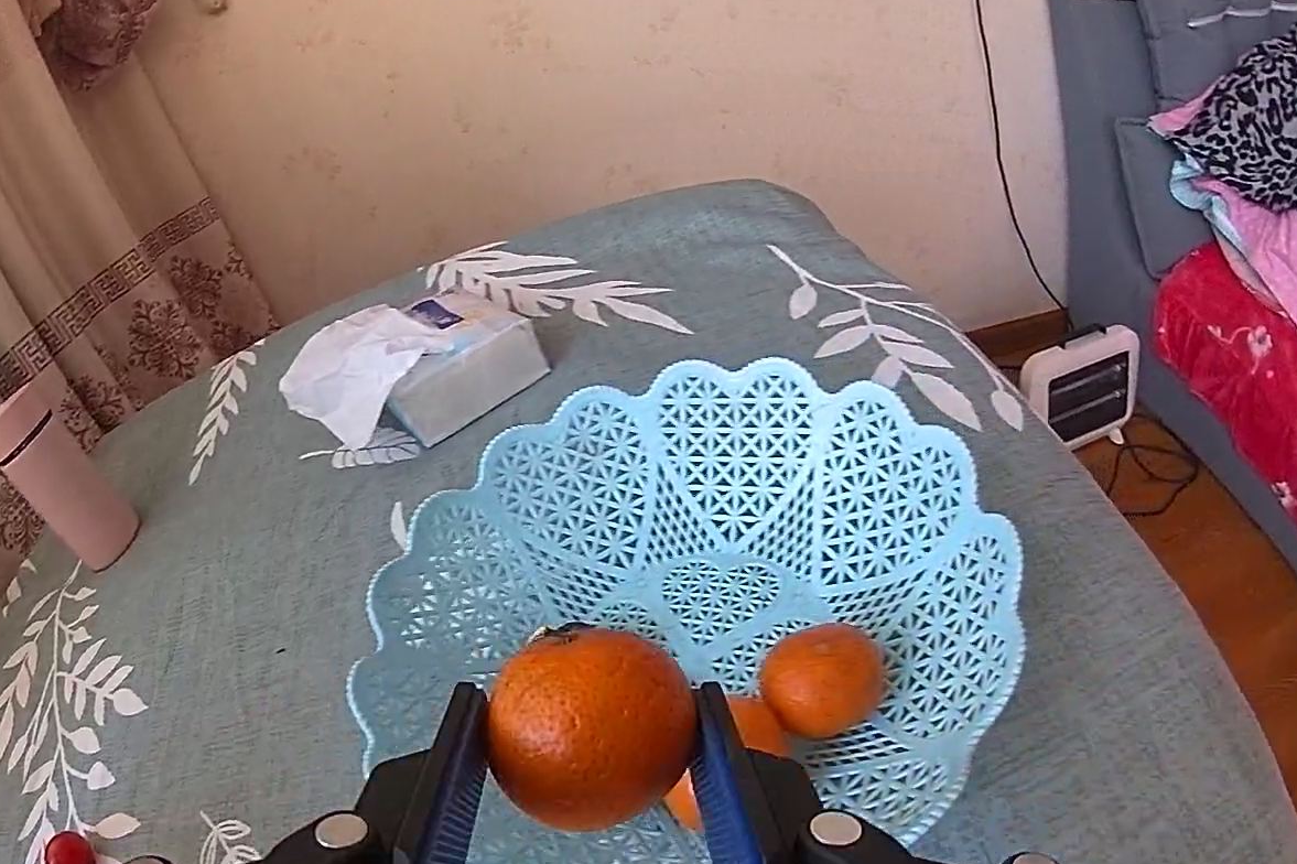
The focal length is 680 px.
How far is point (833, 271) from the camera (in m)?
0.398
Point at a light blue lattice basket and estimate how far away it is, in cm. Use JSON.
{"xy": [714, 515], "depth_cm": 27.7}
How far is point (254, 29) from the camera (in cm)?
83.1
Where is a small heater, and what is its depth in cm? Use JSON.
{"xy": [1082, 380], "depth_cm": 99.7}
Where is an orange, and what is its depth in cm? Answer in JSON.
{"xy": [592, 719], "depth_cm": 10.6}
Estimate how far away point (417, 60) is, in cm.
92.3
